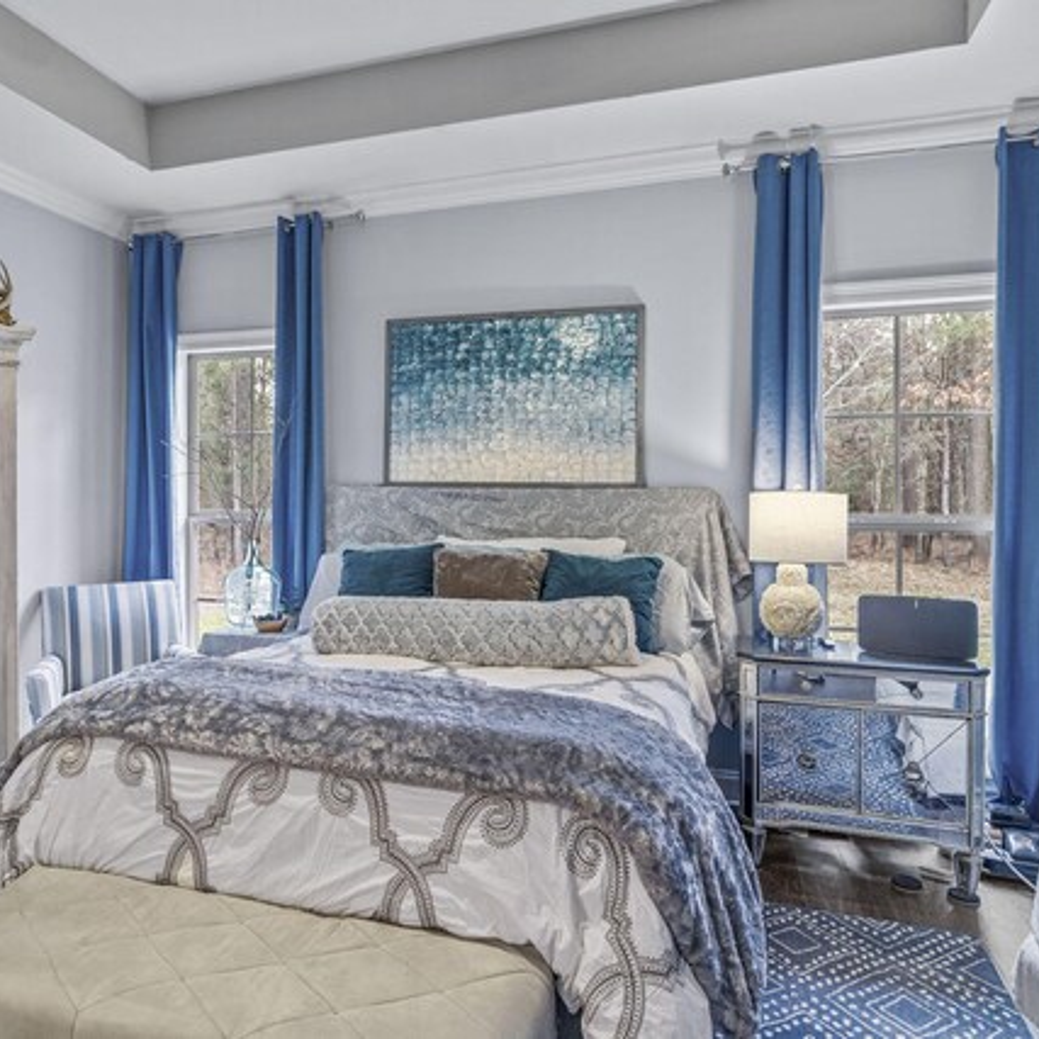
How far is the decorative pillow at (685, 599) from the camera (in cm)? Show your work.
Opposite edges: (672, 557), (672, 655)
Actual size: about 34.0 cm
Apparent size = 655 - 557 = 98 px
Focal length: about 870 px
Distance = focal length * actual size / apparent size = 870 * 34.0 / 98 = 301.8 cm
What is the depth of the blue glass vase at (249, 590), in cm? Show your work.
Opposite edges: (249, 541), (252, 628)
Actual size: about 38.4 cm
Apparent size = sqrt((252 - 249)^2 + (628 - 541)^2) = 87 px
Distance = focal length * actual size / apparent size = 870 * 38.4 / 87 = 384.0 cm
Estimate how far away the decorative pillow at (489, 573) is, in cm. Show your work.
Opposite edges: (434, 571), (543, 576)
Actual size: about 38.4 cm
Apparent size = sqrt((543 - 434)^2 + (576 - 571)^2) = 109 px
Distance = focal length * actual size / apparent size = 870 * 38.4 / 109 = 306.5 cm
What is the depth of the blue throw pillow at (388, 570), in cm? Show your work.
Opposite edges: (340, 570), (434, 570)
Actual size: about 35.2 cm
Apparent size = 434 - 340 = 94 px
Distance = focal length * actual size / apparent size = 870 * 35.2 / 94 = 325.8 cm
